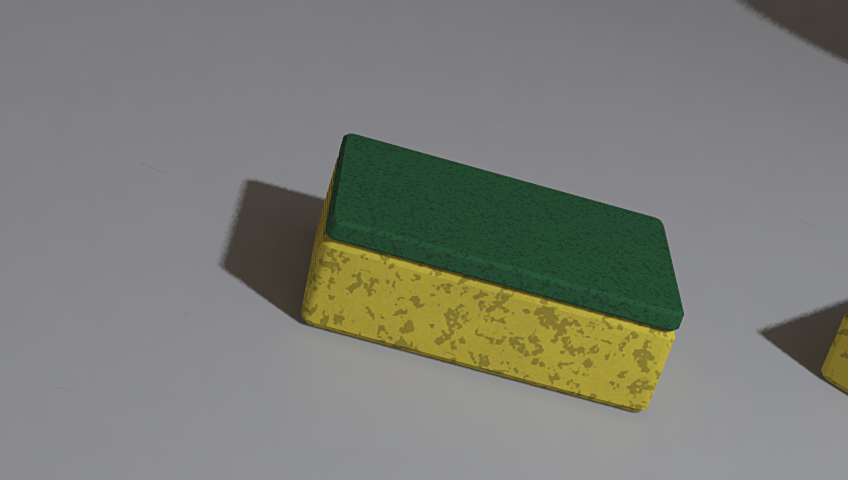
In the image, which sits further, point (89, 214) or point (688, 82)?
point (688, 82)

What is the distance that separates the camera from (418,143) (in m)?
0.623

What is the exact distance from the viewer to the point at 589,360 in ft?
1.591

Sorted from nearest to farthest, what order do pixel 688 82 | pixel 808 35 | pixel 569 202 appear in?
pixel 569 202, pixel 688 82, pixel 808 35

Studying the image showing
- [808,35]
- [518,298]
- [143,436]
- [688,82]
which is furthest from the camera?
[808,35]

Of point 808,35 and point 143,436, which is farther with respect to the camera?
point 808,35

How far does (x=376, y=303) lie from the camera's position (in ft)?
1.573

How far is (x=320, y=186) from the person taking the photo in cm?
56.7

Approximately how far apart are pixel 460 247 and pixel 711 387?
0.304 feet

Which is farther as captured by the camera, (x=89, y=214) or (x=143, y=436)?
(x=89, y=214)

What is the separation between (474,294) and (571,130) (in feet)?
0.694

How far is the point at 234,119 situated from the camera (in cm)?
59.6

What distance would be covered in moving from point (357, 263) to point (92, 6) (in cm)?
22.1

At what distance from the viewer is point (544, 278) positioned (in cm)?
47.6

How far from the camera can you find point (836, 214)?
2.226 ft

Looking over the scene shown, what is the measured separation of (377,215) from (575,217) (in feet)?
0.217

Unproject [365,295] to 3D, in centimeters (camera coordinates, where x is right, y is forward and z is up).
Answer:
(-1.5, 47.9, -1.4)

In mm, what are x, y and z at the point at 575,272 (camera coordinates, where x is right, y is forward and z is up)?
(40, 483, -9)

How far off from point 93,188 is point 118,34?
127 mm

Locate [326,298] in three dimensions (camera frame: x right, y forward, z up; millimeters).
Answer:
(-25, 479, -15)

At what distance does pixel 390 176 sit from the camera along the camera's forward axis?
506 millimetres

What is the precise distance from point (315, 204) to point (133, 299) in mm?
97

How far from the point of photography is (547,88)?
71.3 cm
